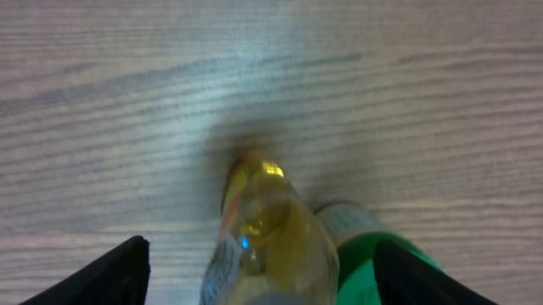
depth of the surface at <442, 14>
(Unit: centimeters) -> It's about 20.9 cm away.
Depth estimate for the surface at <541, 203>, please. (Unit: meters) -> Roughly 0.237 m.
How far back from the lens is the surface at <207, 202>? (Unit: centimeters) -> It's 20.7 cm away.
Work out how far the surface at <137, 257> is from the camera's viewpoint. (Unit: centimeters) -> The camera is 8.5 cm from the surface at <137, 257>.
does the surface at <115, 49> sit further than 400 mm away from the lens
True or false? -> false
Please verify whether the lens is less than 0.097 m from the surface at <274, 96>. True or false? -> false
